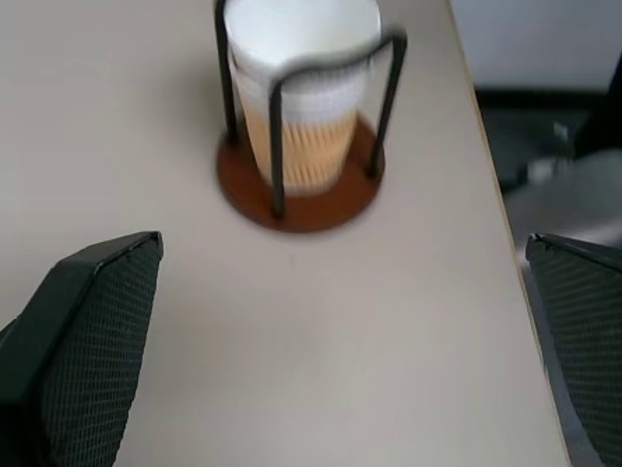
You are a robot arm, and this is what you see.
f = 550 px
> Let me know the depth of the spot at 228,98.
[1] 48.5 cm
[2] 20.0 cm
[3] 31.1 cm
[3] 31.1 cm
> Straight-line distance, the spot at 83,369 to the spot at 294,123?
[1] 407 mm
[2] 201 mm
[2] 201 mm
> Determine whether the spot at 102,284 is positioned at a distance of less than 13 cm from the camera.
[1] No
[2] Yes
[2] Yes
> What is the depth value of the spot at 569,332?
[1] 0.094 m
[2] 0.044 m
[1] 0.094 m
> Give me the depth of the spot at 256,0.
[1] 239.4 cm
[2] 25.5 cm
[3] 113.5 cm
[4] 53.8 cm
[2] 25.5 cm
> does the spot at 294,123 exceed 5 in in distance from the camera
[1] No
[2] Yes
[2] Yes
